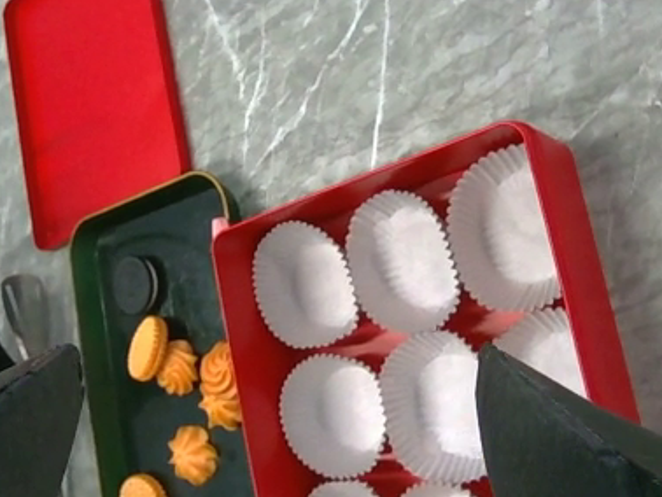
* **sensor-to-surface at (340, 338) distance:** 0.417 m
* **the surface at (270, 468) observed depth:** 0.401 m
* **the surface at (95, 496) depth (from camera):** 0.572 m
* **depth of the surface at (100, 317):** 0.561 m
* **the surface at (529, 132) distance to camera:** 0.309 m
